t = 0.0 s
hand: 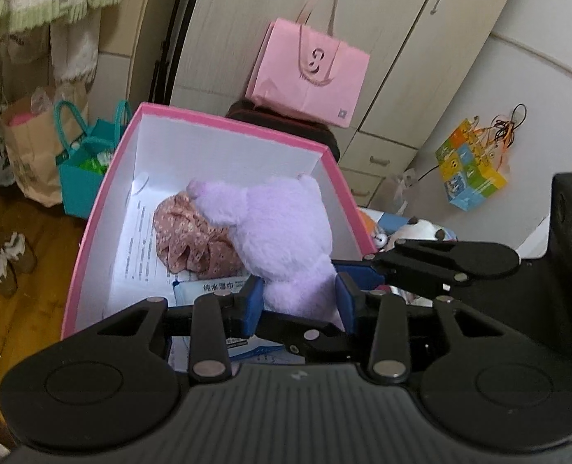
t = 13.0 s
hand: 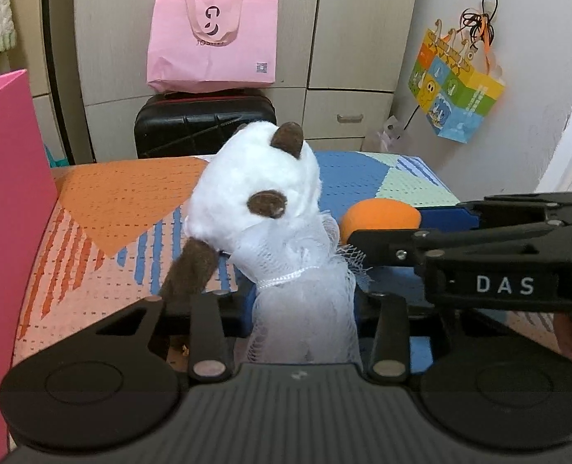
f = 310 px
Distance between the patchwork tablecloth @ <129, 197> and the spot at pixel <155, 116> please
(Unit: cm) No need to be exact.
51 centimeters
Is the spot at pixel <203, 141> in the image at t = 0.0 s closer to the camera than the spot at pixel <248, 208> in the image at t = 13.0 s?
no
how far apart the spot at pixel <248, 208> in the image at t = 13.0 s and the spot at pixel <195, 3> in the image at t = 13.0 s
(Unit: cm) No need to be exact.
70 centimeters
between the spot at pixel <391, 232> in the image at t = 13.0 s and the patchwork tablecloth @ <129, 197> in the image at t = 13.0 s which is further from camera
the patchwork tablecloth @ <129, 197> in the image at t = 13.0 s
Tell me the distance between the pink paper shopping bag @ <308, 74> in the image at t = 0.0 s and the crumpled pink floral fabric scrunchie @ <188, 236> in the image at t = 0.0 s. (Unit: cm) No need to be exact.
70 centimeters
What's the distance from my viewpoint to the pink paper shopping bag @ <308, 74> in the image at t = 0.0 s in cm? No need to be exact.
79 centimeters
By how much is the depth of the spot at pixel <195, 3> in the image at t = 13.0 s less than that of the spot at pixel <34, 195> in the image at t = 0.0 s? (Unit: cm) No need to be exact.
16 centimeters
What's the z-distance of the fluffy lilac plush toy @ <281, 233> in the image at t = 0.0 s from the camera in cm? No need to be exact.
14 centimeters
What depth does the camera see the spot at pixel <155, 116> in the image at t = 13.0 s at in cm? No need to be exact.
63 centimeters
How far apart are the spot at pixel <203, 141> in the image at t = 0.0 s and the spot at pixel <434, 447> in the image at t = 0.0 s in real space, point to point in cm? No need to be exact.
30 centimeters
